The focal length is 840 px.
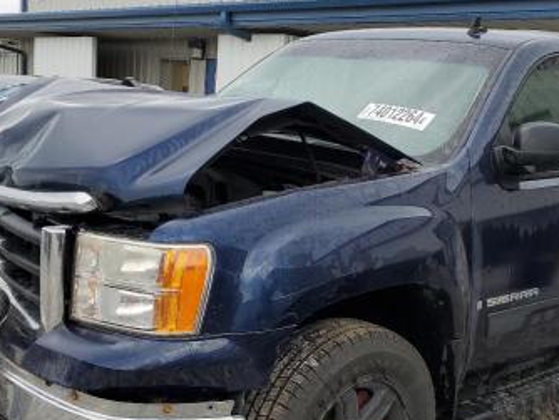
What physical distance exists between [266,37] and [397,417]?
12.5 metres

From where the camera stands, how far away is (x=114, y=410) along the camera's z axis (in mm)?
2381

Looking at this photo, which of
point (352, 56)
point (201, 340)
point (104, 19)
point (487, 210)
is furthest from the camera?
point (104, 19)

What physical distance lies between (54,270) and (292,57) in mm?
2262

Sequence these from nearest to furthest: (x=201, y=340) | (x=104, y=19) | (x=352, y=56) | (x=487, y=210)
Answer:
(x=201, y=340)
(x=487, y=210)
(x=352, y=56)
(x=104, y=19)

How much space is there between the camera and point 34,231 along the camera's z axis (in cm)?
271

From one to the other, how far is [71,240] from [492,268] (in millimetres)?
1617

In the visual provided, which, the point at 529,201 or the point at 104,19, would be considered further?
the point at 104,19

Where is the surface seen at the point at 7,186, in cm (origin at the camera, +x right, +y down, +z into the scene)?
(-88, -7, 283)

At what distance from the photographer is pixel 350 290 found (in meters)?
2.71

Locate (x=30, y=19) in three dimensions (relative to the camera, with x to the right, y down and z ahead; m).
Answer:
(-5.93, -4.54, 21.12)

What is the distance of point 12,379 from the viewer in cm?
258

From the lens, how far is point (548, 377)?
3741mm

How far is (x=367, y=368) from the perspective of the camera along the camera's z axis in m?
2.73

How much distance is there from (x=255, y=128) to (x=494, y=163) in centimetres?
104

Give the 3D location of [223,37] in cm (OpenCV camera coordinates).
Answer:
(-99, -308, 1554)

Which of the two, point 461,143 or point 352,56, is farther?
point 352,56

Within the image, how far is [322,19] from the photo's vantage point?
12988 mm

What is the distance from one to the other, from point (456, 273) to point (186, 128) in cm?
110

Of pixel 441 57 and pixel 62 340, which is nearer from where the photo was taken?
pixel 62 340

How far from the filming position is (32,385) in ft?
8.29

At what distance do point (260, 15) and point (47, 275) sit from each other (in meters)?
12.2

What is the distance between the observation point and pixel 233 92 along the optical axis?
170 inches
